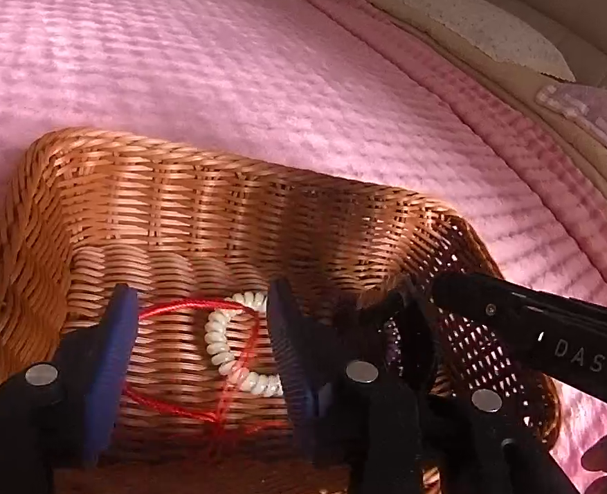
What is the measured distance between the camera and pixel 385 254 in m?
0.302

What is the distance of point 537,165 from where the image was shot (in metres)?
0.715

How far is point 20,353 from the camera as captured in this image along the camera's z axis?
0.127 m

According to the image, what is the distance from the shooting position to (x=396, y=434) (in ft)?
0.235

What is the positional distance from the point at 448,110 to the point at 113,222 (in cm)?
72.2

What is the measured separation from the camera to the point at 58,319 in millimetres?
166

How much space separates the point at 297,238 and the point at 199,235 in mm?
62

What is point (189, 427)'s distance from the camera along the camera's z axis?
168 mm

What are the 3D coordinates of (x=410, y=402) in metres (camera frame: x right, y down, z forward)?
(0.023, 0.031, 0.080)

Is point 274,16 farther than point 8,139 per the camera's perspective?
Yes

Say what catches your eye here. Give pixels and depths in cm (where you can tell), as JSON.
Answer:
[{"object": "white coil", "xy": [226, 347], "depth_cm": 19.1}, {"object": "basket", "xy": [136, 214], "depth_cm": 22.4}, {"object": "red cord", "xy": [185, 308]}]

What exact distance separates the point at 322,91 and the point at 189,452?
48.7 cm

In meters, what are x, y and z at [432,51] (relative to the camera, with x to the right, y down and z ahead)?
(0.362, -0.489, 1.004)

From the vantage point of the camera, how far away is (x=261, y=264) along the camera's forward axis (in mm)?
263

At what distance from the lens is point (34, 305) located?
0.477ft

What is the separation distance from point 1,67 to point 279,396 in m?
0.366

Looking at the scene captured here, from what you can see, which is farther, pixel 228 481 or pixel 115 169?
pixel 115 169

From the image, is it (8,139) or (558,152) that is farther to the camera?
(558,152)
